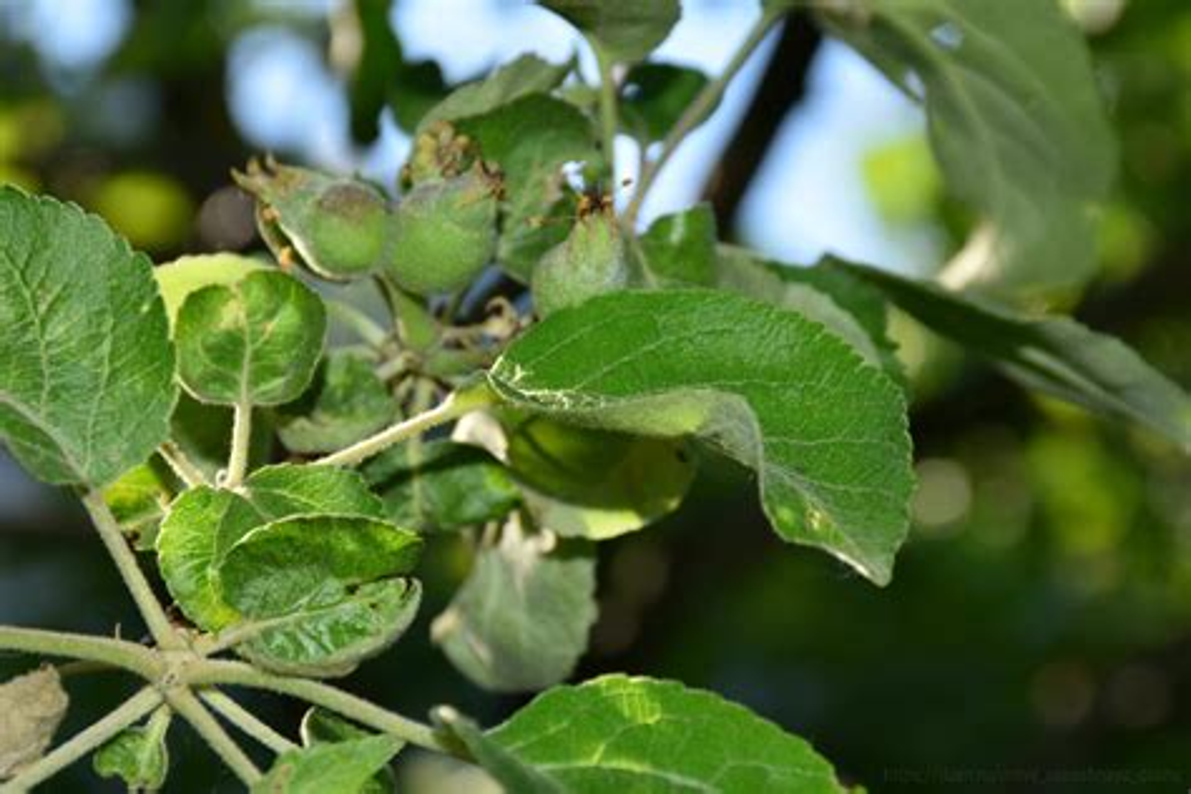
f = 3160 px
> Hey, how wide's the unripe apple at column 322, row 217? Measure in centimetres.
1.4 centimetres
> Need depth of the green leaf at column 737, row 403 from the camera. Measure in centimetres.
41.3 centimetres
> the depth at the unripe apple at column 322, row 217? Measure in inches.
18.5 inches
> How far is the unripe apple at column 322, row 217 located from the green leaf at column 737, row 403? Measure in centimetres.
8.6 centimetres
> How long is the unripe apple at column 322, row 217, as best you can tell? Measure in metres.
0.025 metres
